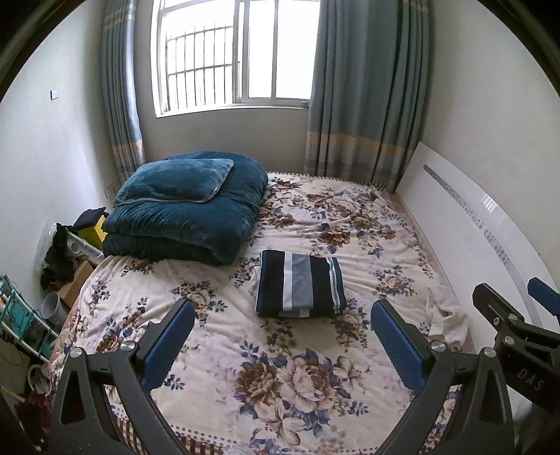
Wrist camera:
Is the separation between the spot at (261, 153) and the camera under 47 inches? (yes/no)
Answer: no
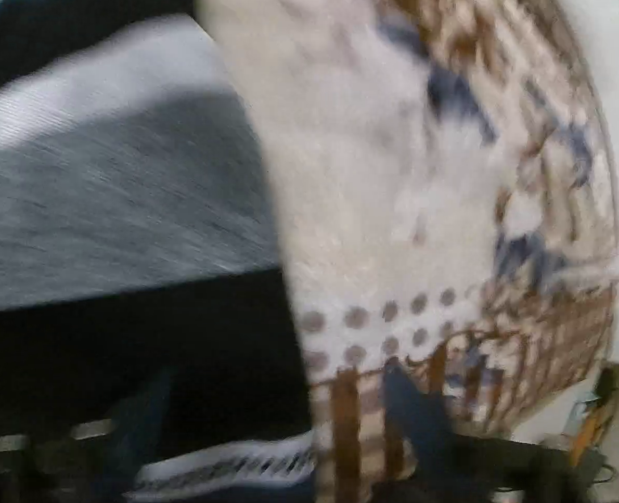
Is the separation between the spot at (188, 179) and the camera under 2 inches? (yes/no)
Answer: no
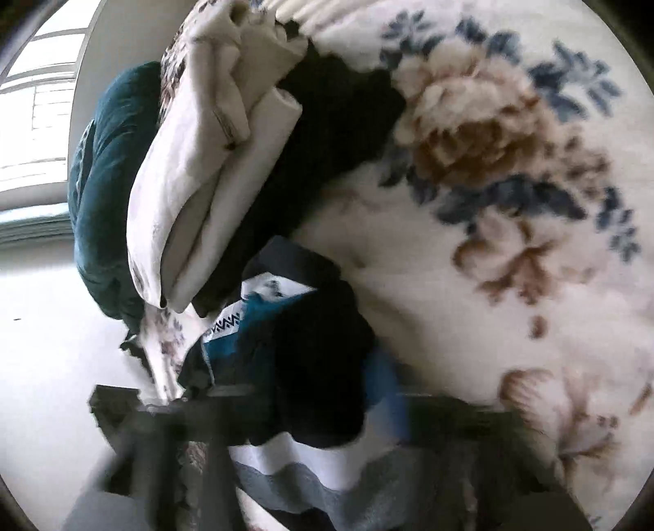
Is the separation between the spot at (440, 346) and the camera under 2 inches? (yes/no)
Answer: no
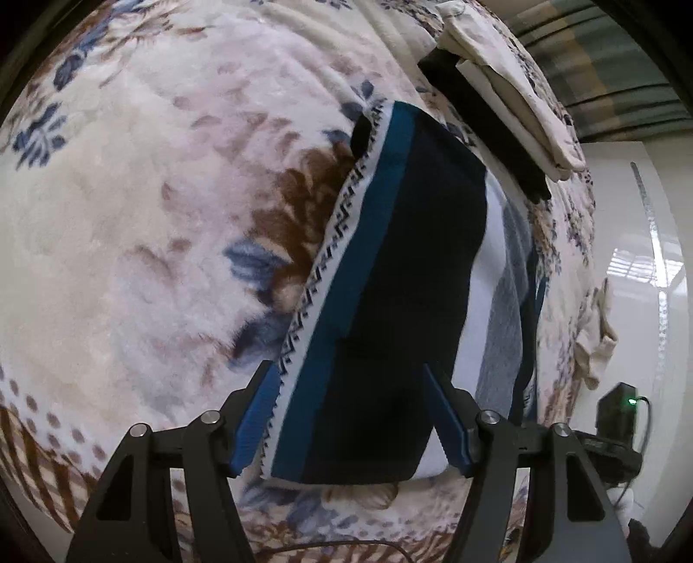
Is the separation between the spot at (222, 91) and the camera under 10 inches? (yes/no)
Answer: yes
